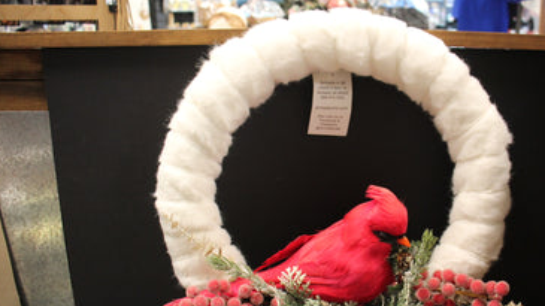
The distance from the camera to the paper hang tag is 69.8 cm.
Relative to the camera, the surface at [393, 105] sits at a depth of 72.2 cm.
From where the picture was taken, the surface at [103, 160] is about 73.5 cm away.
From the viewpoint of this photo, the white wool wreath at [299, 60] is 62.4 cm away.
